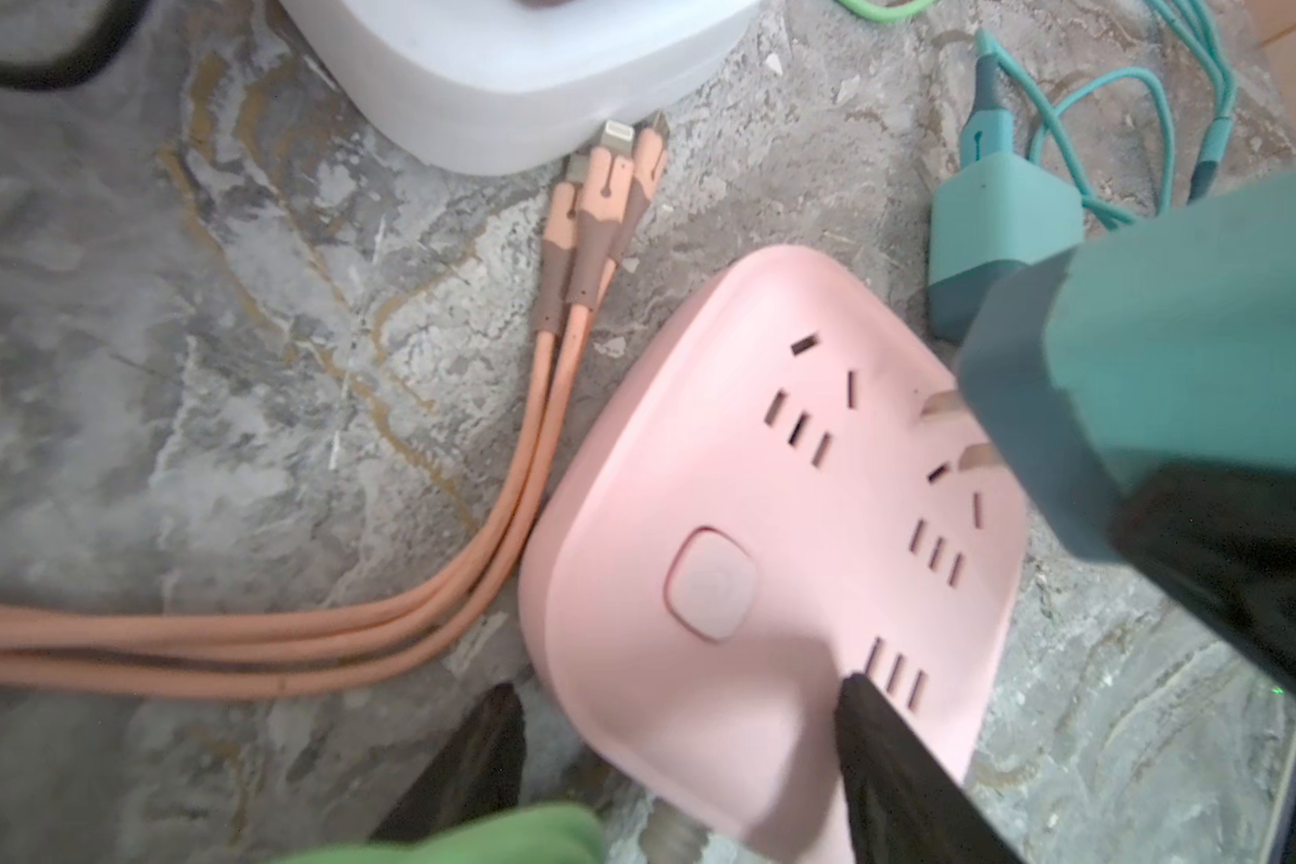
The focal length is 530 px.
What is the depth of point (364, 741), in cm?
9.1
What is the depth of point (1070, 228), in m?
0.157
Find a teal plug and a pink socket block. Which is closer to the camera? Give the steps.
Teal plug: pixel (1008, 217), depth ≈ 14.6 cm
Pink socket block: pixel (767, 544), depth ≈ 9.5 cm
Compare the depths: 9.5 < 14.6
Closer to the camera: pink socket block
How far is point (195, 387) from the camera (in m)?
0.087
